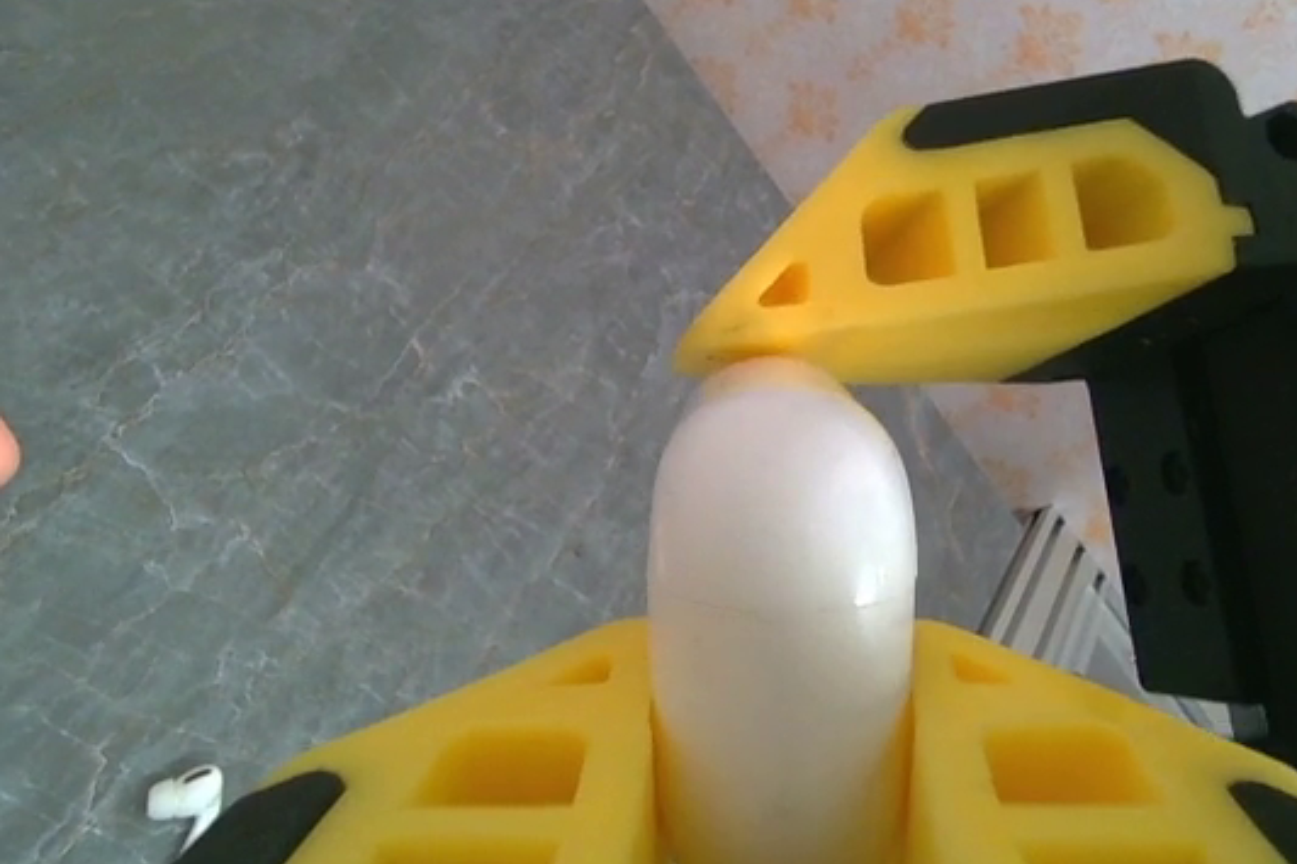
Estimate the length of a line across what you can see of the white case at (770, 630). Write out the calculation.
Real span ≈ 1.9 cm
Endpoints: (650, 630), (911, 630)
Span in pixels = 911 - 650 = 261 px
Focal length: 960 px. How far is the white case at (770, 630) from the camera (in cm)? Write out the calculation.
Depth = focal length * real span / span in pixels = 960 * 1.9 / 261 = 7.0 cm
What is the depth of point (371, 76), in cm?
53.9
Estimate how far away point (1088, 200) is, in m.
0.113
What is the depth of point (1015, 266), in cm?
10.6
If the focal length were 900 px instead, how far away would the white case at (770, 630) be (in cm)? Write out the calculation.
Depth = focal length * real span / span in pixels = 900 * 1.9 / 261 = 6.6 cm
